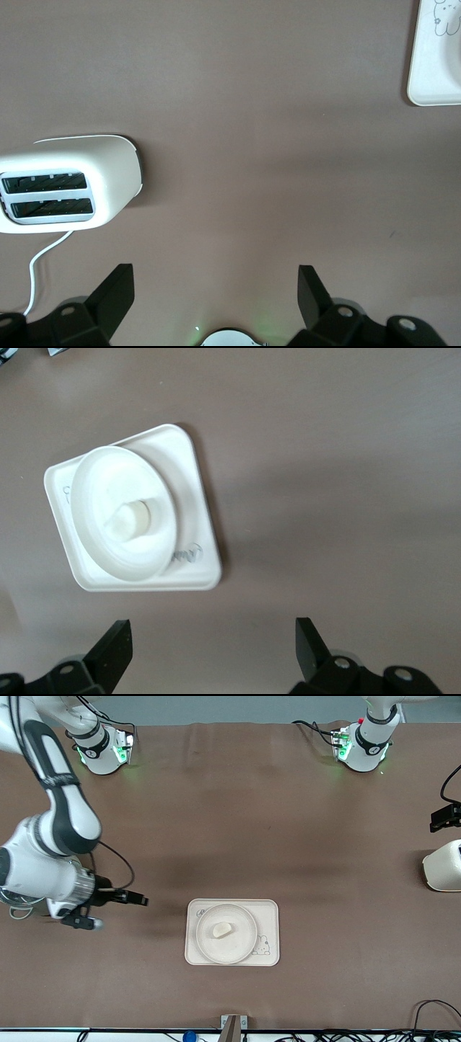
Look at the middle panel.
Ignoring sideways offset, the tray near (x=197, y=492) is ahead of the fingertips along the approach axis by 20.0 centimetres.
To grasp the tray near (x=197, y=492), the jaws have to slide left.
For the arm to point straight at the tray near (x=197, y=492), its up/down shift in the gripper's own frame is 7.5 centimetres up.
